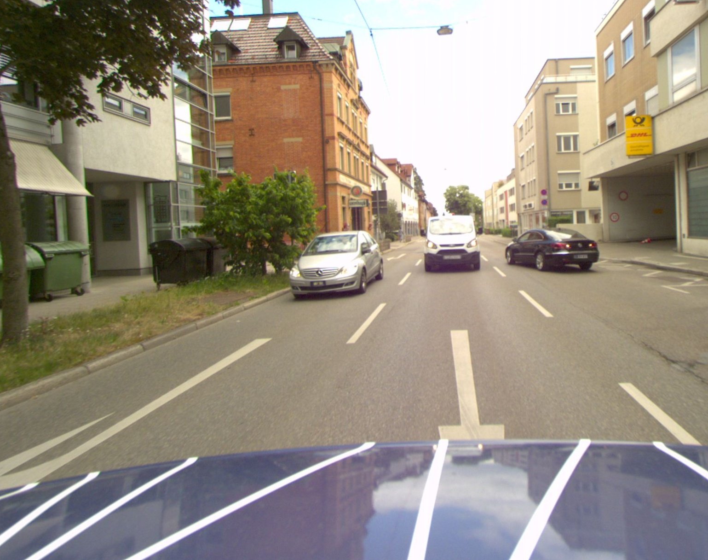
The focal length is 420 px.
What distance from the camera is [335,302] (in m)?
10.6

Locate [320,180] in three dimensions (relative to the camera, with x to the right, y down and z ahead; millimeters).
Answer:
(-1751, -5898, 25154)

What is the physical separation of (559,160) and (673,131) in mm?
14841

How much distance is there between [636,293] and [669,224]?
60.2 ft

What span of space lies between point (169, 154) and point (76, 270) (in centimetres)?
678

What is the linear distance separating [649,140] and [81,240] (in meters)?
19.5

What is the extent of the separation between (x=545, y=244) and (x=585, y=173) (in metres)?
14.0

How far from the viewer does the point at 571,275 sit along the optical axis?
12.4m

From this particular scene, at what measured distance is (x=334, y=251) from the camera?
493 inches

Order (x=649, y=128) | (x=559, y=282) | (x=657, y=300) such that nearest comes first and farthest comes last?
(x=657, y=300), (x=559, y=282), (x=649, y=128)

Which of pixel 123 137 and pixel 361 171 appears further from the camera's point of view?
pixel 361 171

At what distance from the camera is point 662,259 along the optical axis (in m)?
13.9

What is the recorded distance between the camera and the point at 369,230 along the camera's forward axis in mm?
33496

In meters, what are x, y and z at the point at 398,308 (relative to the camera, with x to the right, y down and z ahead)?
(1.00, 0.59, 8.92)

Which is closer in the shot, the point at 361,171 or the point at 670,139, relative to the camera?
the point at 670,139

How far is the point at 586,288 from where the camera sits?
10.0 metres

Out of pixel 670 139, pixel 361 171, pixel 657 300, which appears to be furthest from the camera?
pixel 361 171

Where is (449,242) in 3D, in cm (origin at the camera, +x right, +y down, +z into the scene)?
(329, -124, 1380)

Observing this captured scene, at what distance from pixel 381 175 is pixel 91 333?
152 ft

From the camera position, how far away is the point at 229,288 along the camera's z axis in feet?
40.5

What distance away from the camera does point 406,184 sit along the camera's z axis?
222 ft

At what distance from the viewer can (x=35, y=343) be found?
7.77 metres

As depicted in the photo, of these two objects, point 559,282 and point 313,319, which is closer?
point 313,319
